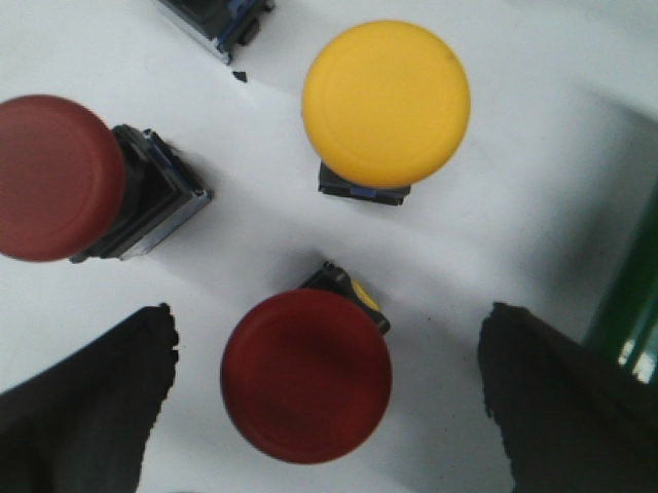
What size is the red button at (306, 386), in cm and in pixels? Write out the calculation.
Real size ≈ 3.8 cm
Opposite edges: (306, 290), (306, 462)
Apparent size = 462 − 290 = 172 px
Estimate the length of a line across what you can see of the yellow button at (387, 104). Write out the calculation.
Real size ≈ 3.7 cm
Opposite edges: (302, 104), (469, 104)
Apparent size = 469 − 302 = 167 px
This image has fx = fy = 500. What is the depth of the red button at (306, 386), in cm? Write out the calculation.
Depth = focal length × real size ÷ apparent size = 500 × 3.8 ÷ 172 = 11.0 cm
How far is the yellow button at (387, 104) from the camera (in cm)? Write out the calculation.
Depth = focal length × real size ÷ apparent size = 500 × 3.7 ÷ 167 = 11.1 cm
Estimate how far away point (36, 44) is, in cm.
19.0
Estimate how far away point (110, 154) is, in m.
0.115
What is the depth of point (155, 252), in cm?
18.8
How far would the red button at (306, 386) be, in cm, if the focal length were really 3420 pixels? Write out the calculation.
Depth = focal length × real size ÷ apparent size = 3420 × 3.8 ÷ 172 = 75.6 cm
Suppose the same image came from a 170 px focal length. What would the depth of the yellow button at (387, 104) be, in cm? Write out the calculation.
Depth = focal length × real size ÷ apparent size = 170 × 3.7 ÷ 167 = 3.8 cm
